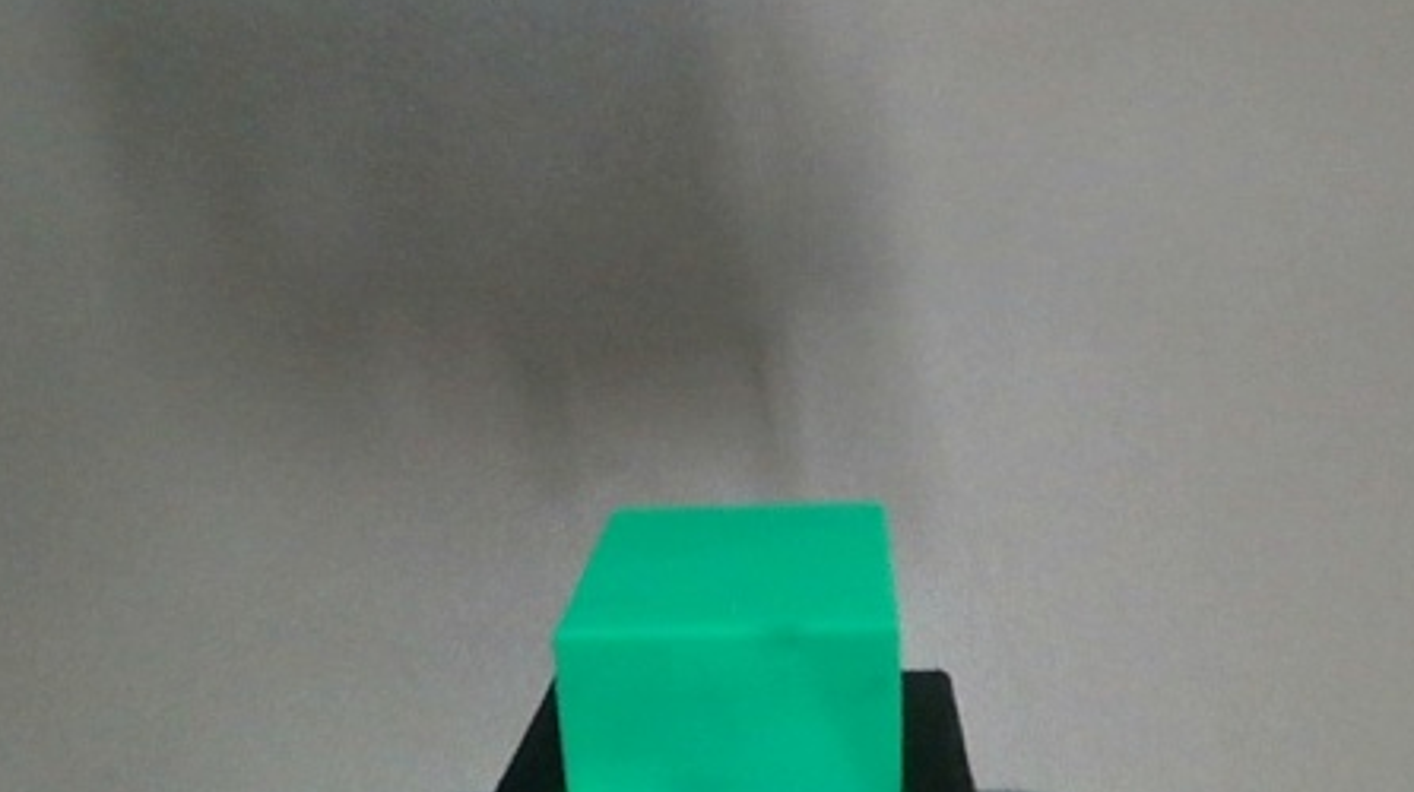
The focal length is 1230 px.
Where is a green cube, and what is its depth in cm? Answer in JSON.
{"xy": [737, 708], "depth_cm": 12.1}
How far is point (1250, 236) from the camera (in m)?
0.253
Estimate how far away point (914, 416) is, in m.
0.244
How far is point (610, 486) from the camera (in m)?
0.235
